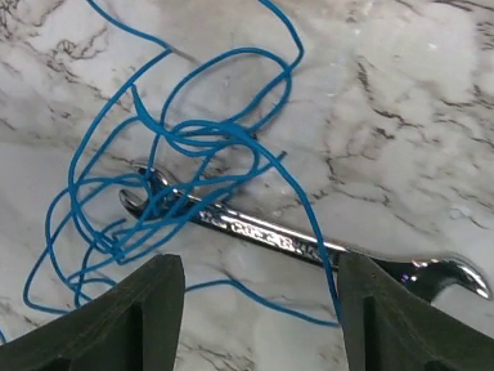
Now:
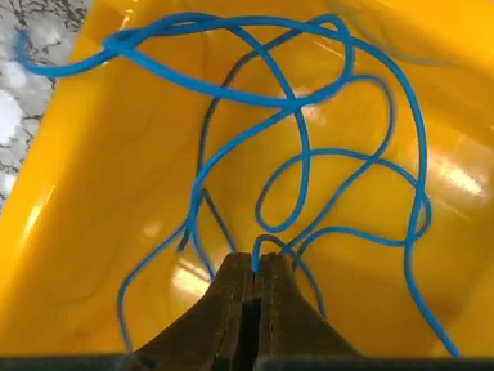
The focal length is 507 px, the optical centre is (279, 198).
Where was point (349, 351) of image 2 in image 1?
on the gripper
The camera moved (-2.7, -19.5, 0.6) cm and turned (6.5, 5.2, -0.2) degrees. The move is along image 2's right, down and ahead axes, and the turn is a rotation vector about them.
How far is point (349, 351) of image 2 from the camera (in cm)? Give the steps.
Same point in image 1: it moves with the camera, so can't triangulate
Depth ~ 7.7 cm
